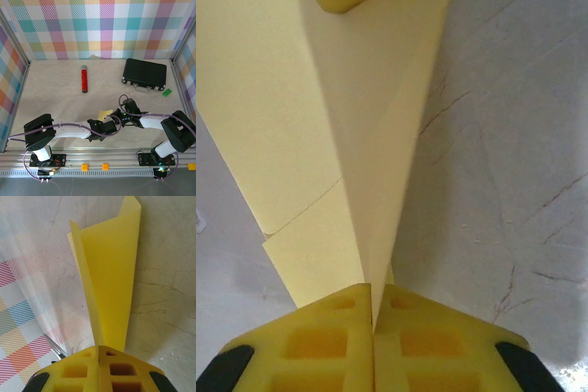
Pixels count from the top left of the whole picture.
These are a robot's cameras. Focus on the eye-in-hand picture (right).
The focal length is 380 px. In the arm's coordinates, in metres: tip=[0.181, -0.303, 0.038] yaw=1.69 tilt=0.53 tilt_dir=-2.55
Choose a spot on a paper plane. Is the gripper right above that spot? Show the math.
Paper plane: at (289, 122)
Spot straight below the gripper: (391, 278)
Error right in the image ≈ -0.031 m
Error up in the image ≈ 0.047 m
Image right, in the arm's axes = (cos(yaw), sin(yaw)) = (cos(1.69), sin(1.69)) = (-0.119, 0.993)
Image up, in the arm's axes = (-sin(yaw), cos(yaw)) = (-0.993, -0.119)
Move = error right * image right + error up * image up = -0.031 * (-0.119, 0.993) + 0.047 * (-0.993, -0.119) = (-0.043, -0.036) m
Target = tip + move = (0.181, -0.303) + (-0.043, -0.036) = (0.138, -0.339) m
Distance to move = sqrt((-0.043)^2 + (-0.036)^2) = 0.056 m
Lined up (within 0.02 m)? 0.056 >= 0.02, so no
